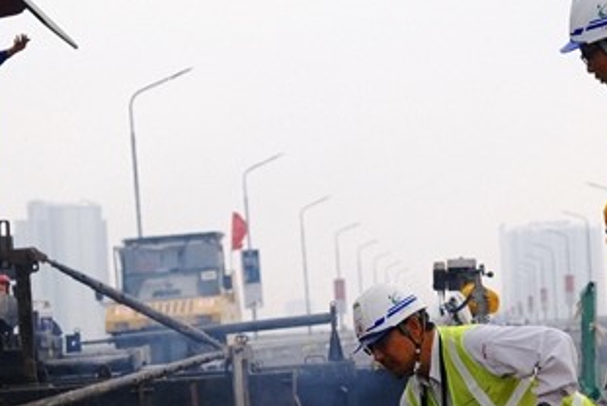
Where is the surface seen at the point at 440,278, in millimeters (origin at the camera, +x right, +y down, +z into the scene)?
(1100, 605, 14737)

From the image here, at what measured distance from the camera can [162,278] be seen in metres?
43.6

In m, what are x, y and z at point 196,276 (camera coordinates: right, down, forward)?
(-2.54, 1.74, 43.61)

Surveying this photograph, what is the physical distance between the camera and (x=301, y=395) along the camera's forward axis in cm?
1302

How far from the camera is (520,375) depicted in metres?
6.11

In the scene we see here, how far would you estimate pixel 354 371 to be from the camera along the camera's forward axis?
1318 cm

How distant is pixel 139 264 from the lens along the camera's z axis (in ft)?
143

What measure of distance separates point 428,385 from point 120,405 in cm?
682

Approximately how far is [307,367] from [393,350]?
7.10 m

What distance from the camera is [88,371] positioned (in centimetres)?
1503

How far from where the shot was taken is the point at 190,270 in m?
43.6

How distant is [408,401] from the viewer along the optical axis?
639 cm

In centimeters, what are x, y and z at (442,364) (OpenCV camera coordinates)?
(47, 55, 623)

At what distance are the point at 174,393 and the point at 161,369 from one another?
1.40 metres

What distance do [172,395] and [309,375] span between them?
3.18 feet

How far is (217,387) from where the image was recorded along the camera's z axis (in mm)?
12872
